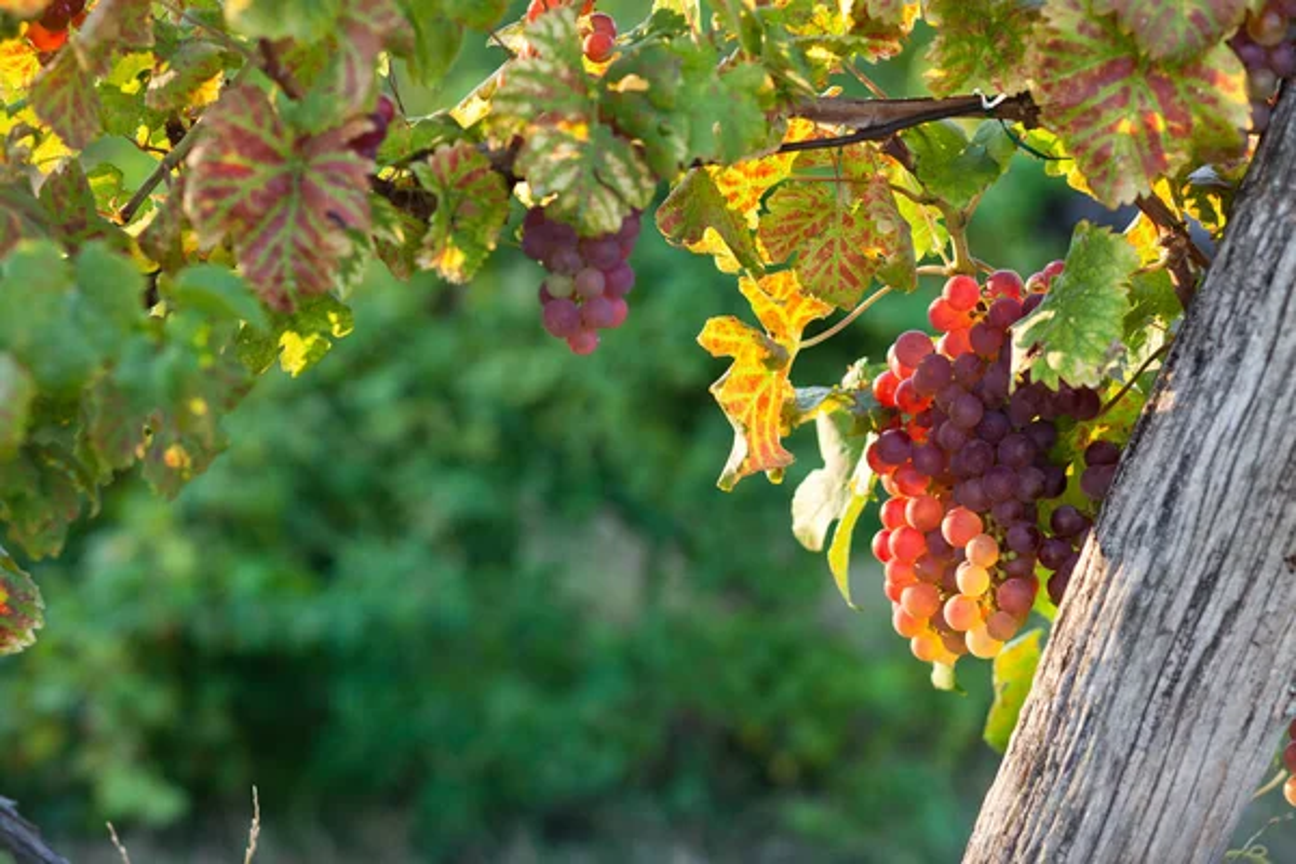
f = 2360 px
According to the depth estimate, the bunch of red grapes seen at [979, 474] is 1034 mm from the camera.
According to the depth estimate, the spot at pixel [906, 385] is 1062 mm from the camera.
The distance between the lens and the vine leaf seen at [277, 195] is 871 mm.
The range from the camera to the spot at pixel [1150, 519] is 963 mm.
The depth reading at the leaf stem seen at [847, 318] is 1088 mm.
